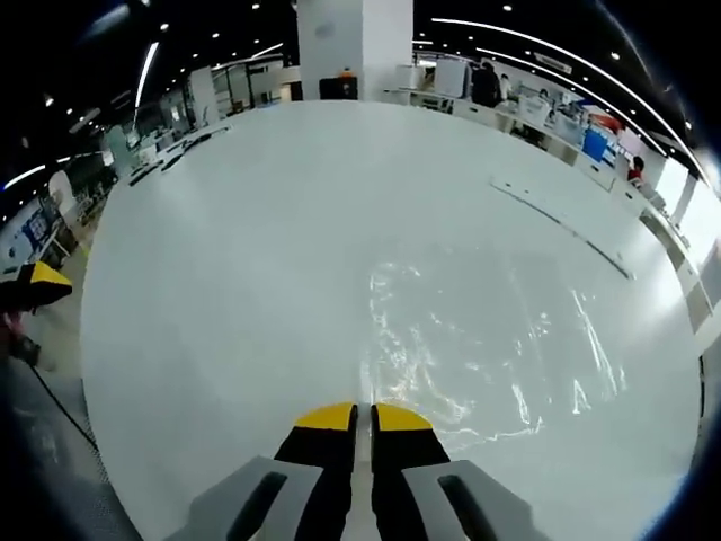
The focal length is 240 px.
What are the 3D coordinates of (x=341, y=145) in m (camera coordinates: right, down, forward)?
(-0.036, -0.276, 0.390)

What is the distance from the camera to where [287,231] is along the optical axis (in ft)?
0.742

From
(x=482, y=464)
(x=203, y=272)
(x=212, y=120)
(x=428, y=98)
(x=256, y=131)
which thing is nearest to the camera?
(x=482, y=464)

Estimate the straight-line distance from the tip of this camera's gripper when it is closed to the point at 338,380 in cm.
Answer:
2.6

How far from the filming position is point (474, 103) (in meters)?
1.368

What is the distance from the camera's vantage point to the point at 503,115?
4.692 ft

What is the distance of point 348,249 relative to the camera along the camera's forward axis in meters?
0.207

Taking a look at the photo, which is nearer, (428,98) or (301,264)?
(301,264)

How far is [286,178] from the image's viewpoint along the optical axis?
1.006 ft

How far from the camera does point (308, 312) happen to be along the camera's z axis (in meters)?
0.167

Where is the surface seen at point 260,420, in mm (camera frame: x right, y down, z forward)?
(-60, 78, 119)

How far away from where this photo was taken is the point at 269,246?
213mm

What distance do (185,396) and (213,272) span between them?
0.118 metres

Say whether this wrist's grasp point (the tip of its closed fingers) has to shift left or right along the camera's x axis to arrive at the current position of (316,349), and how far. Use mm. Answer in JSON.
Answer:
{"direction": "left", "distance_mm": 40}

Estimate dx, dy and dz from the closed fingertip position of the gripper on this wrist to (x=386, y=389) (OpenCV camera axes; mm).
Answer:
(4, 3, 5)

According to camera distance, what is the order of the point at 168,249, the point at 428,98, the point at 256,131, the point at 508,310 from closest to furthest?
1. the point at 508,310
2. the point at 168,249
3. the point at 256,131
4. the point at 428,98

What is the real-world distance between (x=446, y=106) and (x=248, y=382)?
394.5 cm

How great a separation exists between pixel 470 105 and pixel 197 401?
2.280 m

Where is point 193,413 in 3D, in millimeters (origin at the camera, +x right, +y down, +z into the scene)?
(-113, 82, 116)

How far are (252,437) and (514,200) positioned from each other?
1.312 ft

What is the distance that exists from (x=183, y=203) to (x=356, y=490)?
43.9 cm

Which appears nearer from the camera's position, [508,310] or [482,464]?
[482,464]

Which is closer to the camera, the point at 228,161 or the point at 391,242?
the point at 391,242

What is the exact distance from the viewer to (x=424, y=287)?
180 millimetres

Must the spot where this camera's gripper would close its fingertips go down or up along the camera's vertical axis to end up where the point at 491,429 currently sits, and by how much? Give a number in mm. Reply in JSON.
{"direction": "down", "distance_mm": 29}

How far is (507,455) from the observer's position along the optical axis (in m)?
0.098

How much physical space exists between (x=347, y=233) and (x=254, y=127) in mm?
731
